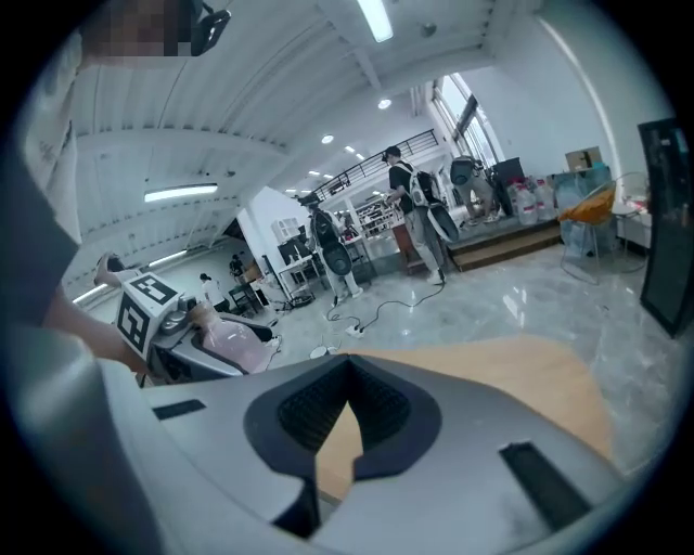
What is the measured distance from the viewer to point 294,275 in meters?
3.73

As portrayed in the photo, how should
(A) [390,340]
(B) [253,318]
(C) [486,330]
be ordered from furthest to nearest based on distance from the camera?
(B) [253,318], (A) [390,340], (C) [486,330]

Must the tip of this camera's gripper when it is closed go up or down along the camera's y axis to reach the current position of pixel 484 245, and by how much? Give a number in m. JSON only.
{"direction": "up", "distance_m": 0.355}

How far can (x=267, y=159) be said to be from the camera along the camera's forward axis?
2.57 m

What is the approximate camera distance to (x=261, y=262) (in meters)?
3.99

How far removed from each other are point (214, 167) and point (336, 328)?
3.10 m

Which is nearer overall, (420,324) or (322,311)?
(420,324)

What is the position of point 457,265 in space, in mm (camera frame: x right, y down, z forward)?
(1333, -45, 1803)

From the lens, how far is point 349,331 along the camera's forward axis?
1.66 m

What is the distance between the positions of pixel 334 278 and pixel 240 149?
237.9 centimetres

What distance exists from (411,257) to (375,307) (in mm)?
1077

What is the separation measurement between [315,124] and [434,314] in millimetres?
3174

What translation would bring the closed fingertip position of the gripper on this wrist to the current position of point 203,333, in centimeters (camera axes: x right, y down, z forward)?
(-18.7, 3.3, 5.9)

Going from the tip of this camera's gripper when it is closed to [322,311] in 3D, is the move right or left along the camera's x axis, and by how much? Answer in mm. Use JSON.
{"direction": "left", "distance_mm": 398}

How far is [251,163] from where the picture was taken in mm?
2403

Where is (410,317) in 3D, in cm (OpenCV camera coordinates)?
(58.1, 46.0, 146.0)

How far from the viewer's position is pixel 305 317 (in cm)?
249.0

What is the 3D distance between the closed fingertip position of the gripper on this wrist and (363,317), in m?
1.79

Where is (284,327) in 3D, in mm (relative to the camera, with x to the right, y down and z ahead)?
(-1020, 939, 2400)

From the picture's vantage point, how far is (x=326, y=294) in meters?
3.09

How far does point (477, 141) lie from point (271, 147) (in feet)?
16.55

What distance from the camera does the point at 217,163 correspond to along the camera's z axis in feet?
6.18

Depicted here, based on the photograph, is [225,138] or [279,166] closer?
[225,138]

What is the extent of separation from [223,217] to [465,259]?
5.21 metres

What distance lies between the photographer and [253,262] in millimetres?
4142

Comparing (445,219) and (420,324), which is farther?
(445,219)

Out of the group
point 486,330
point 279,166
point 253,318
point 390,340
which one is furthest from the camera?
point 253,318
